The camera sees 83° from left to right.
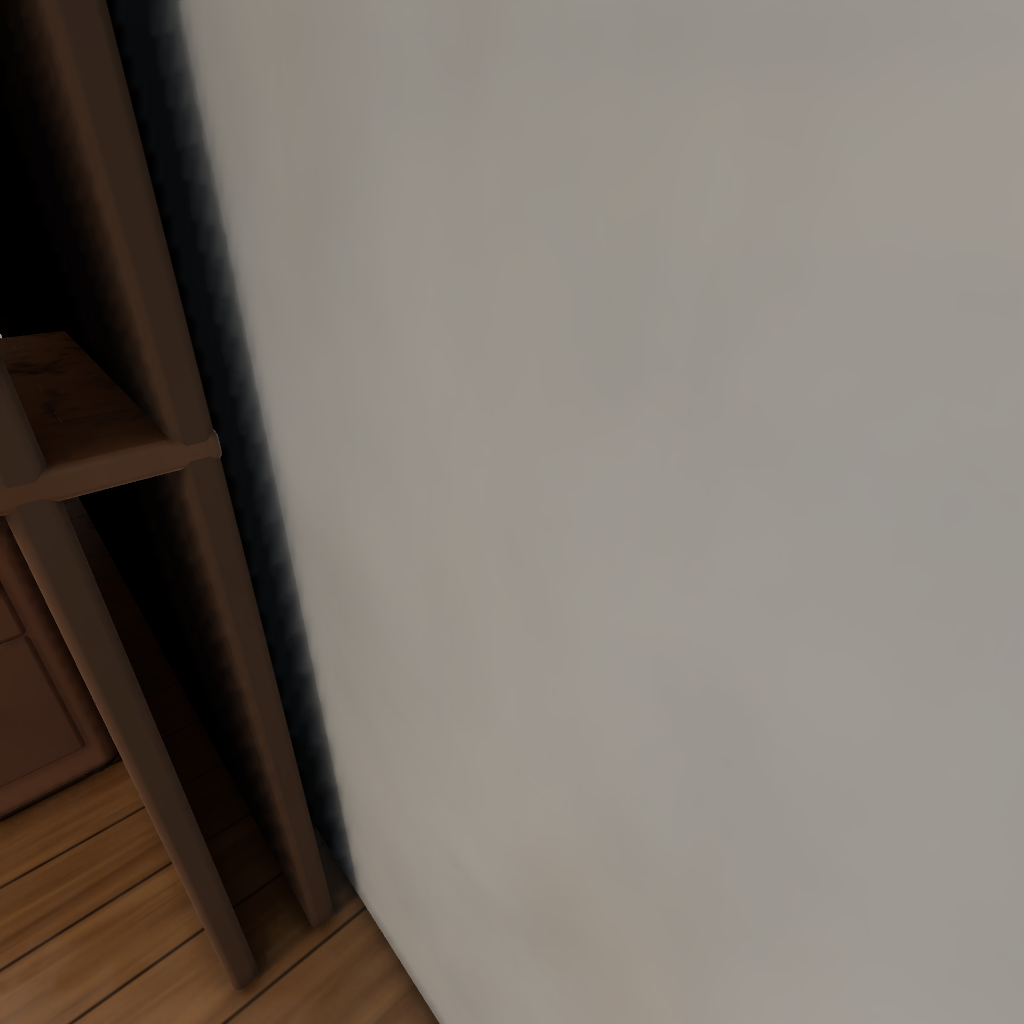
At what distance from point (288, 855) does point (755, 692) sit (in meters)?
0.85

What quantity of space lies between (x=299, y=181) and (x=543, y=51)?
8.07 inches

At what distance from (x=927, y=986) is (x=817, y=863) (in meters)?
0.05

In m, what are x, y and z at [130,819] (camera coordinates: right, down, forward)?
(-0.692, 0.557, 1.047)

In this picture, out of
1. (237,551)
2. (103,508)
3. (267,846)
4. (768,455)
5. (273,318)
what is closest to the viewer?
(768,455)

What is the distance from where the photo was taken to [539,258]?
0.737 feet

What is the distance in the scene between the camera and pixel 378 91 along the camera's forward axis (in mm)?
263

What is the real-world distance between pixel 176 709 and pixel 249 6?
1.32 m

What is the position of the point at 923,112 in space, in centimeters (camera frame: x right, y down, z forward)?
(9.2, -8.9, 12.9)

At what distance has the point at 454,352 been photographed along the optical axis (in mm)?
284

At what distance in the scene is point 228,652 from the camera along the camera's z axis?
24.63 inches

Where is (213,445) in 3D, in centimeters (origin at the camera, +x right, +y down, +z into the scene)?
(-26.1, -5.8, 50.5)

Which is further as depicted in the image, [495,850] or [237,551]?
[237,551]

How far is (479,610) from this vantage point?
1.144 feet

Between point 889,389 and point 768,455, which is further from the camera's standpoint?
point 768,455

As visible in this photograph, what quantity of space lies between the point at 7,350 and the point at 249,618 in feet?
1.50

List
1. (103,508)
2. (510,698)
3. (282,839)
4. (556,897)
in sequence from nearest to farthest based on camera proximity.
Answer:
(510,698) < (556,897) < (282,839) < (103,508)

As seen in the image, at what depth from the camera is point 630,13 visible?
0.554 feet

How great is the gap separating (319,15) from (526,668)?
0.35 meters

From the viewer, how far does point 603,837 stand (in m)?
0.33

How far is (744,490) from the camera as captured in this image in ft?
0.63

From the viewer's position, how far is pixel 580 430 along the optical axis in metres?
0.24

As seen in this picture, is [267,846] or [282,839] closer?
[282,839]
